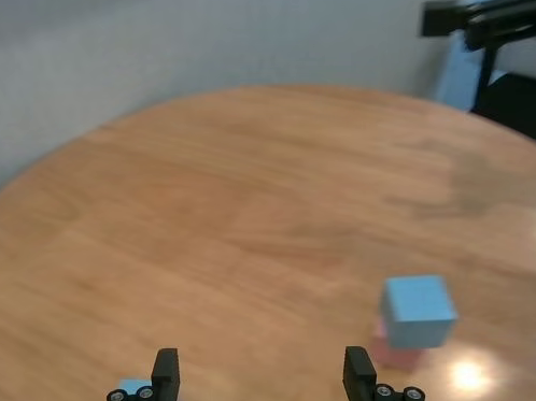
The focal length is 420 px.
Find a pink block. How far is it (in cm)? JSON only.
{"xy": [392, 357], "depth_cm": 25.9}
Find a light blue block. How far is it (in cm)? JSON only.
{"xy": [418, 311], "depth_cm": 22.6}
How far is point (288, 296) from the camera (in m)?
0.314
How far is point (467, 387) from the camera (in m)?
0.255
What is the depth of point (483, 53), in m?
1.125
